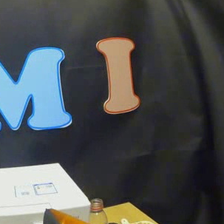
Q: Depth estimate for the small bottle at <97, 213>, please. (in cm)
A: Maybe 44.9 cm.
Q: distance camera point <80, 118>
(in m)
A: About 0.782 m.
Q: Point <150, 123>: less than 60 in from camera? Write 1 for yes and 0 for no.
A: 1
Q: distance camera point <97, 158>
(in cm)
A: Roughly 81.8 cm from the viewpoint.
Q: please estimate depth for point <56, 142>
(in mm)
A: 748 mm, roughly.
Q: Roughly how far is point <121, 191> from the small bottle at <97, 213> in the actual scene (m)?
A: My estimate is 0.431 m.
